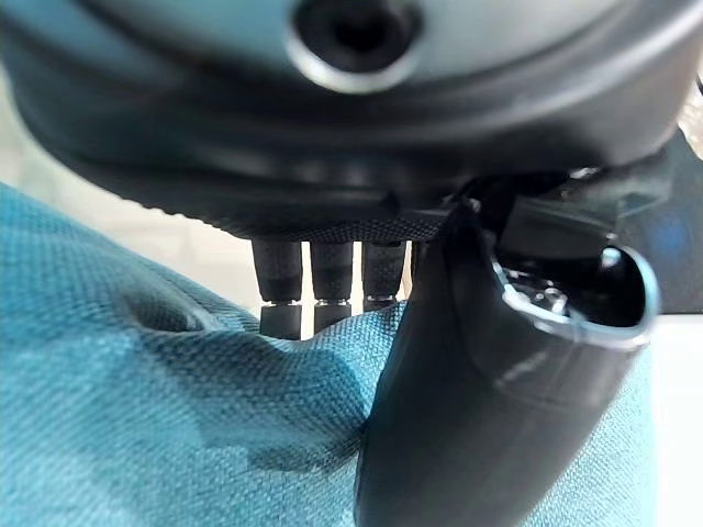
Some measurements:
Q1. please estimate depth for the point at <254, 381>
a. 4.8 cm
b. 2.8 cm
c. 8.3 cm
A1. c. 8.3 cm

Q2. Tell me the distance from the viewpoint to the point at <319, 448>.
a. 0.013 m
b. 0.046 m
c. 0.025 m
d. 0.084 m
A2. d. 0.084 m

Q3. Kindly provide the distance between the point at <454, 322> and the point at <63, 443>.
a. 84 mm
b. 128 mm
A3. a. 84 mm

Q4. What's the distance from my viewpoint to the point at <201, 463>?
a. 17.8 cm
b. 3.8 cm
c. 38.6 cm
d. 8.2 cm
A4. d. 8.2 cm

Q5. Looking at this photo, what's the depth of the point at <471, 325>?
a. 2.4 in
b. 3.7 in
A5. a. 2.4 in

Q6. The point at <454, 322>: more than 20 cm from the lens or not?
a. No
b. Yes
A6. a. No

